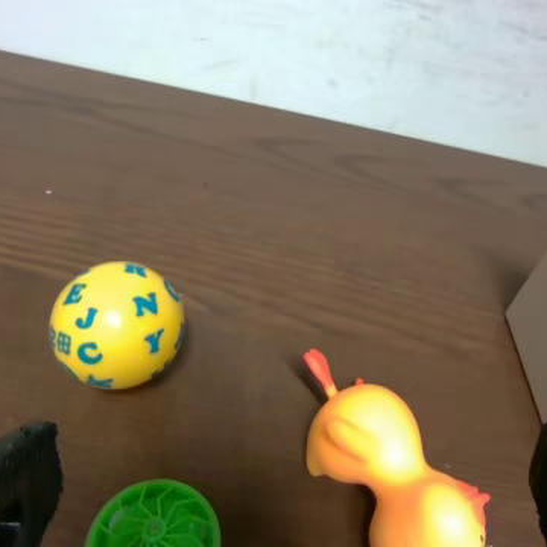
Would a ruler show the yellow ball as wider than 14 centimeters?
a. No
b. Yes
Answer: a.
